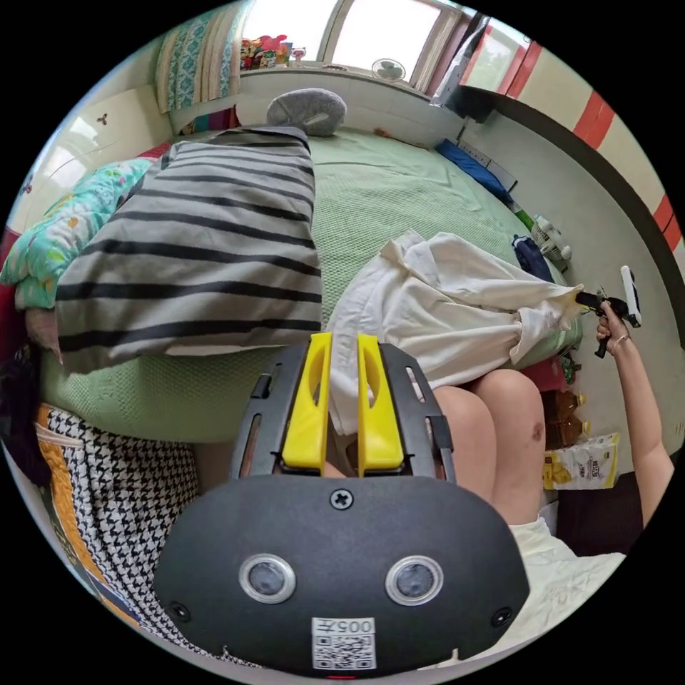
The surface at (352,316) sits 26.2 cm from the camera.
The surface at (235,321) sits 15.1 cm from the camera.
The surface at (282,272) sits 17.8 cm from the camera.
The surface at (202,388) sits 20.1 cm from the camera.
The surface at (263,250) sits 16.6 cm from the camera.
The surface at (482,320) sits 30.3 cm from the camera.
